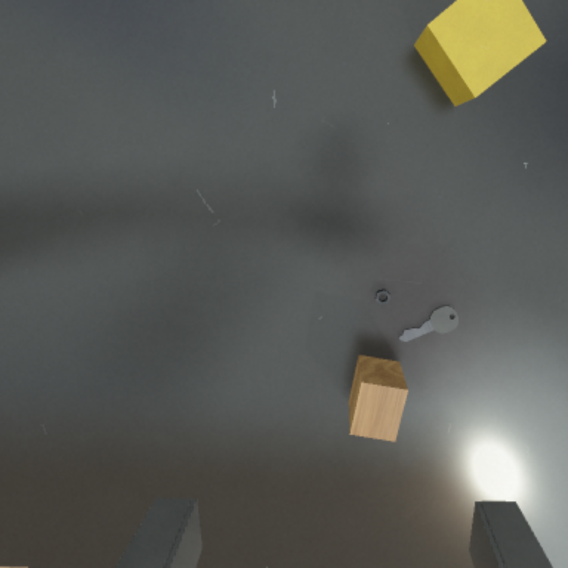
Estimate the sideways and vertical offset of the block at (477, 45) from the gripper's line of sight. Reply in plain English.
Centering the claw on the block at (477, 45) means moving it 0.074 metres to the right and 0.139 metres up.
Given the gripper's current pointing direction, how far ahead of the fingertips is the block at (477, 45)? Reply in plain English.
In the pointing direction, the distance still to close between the jaws and the block at (477, 45) is 0.181 metres.
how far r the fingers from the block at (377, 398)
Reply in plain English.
From the fingertips, the distance to the block at (377, 398) comes to 0.190 metres.
